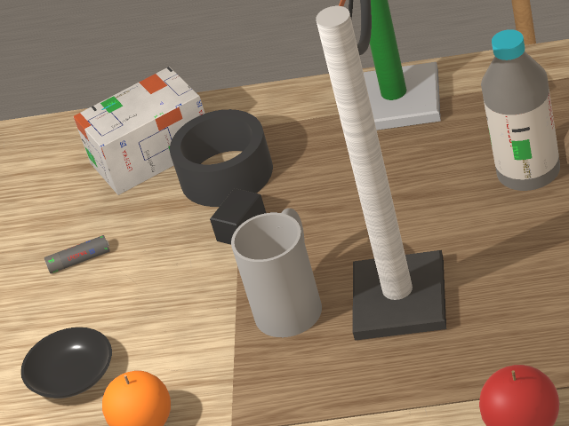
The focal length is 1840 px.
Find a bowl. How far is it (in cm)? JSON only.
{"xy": [67, 362], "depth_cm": 176.7}
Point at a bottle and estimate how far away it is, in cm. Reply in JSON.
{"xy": [519, 115], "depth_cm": 175.0}
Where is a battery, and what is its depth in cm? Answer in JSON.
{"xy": [76, 254], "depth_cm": 186.4}
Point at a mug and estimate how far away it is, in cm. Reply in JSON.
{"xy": [277, 273], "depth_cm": 167.9}
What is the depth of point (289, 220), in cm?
170.6
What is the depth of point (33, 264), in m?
1.891
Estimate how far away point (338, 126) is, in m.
1.950
